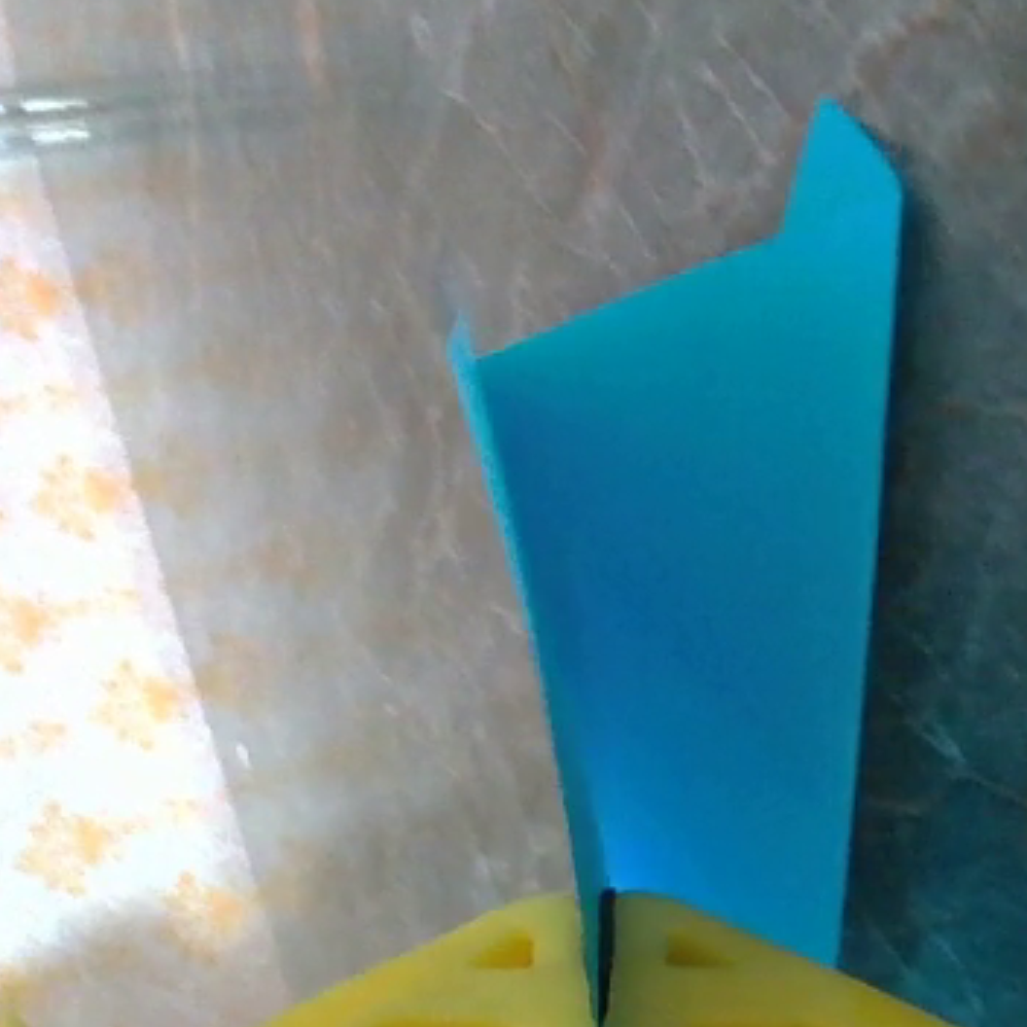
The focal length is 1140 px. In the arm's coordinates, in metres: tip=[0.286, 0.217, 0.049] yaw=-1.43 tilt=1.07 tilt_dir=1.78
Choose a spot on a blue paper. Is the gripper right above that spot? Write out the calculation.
Blue paper: pixel (678, 442)
Spot straight below the gripper: (926, 816)
Error right in the picture ≈ -0.028 m
Error up in the picture ≈ 0.029 m
Picture right, in the arm's axes = (cos(yaw), sin(yaw)) = (cos(-1.43), sin(-1.43)) = (0.140, -0.990)
Picture up, in the arm's axes = (-sin(yaw), cos(yaw)) = (0.990, 0.140)
Move = error right × picture right + error up × picture up = -0.028 × (0.140, -0.990) + 0.029 × (0.990, 0.140) = (0.025, 0.032) m
New position = tip + move = (0.286, 0.217) + (0.025, 0.032) = (0.311, 0.249) m
Length of the move = √(0.025² + 0.032²) = 0.041 m
Lined up (within 0.02 m)? 0.041 ≥ 0.02, so no
